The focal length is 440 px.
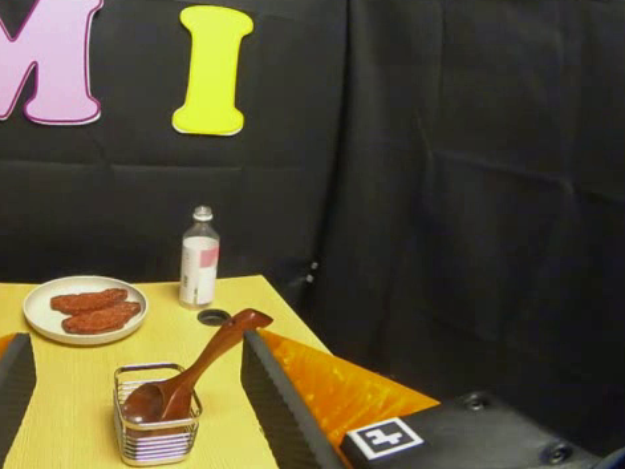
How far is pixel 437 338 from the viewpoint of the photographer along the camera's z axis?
911 mm

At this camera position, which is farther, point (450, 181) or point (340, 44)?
point (340, 44)

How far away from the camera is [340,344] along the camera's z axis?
3.663 feet

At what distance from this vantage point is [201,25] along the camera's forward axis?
76.4cm

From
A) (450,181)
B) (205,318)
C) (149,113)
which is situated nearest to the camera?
(205,318)

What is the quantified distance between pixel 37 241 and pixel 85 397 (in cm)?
46.6

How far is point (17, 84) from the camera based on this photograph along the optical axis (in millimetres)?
590

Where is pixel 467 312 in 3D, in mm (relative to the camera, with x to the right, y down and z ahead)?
(345, 196, 857)

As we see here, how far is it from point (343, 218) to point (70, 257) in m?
0.660

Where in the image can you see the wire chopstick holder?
(157, 439)

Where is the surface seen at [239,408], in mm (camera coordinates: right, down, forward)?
(-66, 244, 485)

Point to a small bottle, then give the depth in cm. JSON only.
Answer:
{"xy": [199, 258], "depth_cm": 66.7}

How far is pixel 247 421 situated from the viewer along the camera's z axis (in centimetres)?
46.3

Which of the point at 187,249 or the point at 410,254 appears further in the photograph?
the point at 410,254

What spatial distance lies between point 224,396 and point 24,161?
60.6 cm

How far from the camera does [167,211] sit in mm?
869

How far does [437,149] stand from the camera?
0.883m

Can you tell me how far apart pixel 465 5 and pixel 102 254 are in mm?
989

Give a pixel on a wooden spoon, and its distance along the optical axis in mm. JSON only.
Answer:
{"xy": [202, 367], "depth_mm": 363}

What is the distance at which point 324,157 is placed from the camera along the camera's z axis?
107.6cm
